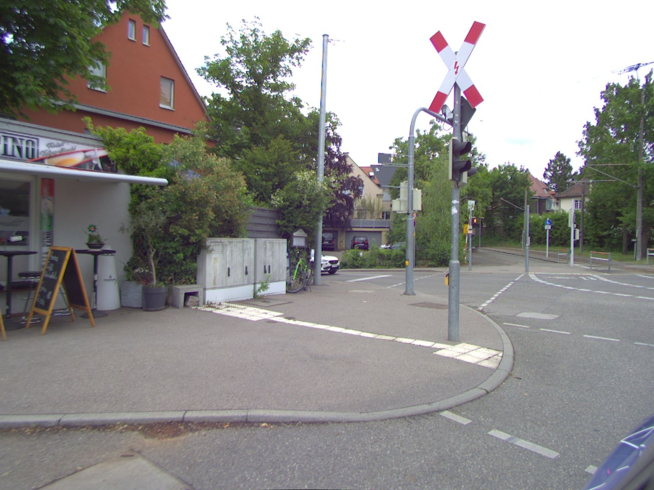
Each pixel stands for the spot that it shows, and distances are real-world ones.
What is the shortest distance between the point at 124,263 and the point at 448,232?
22.1 metres

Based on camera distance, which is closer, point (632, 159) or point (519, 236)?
point (632, 159)

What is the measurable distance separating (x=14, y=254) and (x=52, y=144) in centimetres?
239

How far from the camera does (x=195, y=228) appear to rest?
797cm

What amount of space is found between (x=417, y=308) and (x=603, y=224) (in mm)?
42282

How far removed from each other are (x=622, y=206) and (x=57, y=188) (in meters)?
46.9

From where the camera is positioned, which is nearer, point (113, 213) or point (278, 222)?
point (113, 213)

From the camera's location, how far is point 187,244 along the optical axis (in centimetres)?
837

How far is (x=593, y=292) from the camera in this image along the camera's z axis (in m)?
12.6

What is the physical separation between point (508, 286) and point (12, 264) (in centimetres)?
1400

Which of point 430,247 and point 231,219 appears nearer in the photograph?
point 231,219

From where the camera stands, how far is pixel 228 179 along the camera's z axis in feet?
28.4

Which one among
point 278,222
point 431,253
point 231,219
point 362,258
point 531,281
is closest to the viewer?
point 231,219

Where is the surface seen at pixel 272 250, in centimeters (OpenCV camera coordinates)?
(-137, 13, 1012)

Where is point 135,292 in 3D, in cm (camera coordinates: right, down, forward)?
(-380, 91, 789)

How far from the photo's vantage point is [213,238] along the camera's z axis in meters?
8.51

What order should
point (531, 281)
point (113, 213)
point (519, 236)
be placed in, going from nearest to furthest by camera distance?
point (113, 213), point (531, 281), point (519, 236)

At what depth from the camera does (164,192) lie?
8.13 meters

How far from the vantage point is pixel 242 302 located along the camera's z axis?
28.6ft

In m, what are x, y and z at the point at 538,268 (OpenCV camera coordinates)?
(11.71, 1.24, 23.07)

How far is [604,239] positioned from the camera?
4330 centimetres

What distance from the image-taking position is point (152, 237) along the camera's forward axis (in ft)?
26.6

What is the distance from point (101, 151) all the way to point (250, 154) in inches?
214
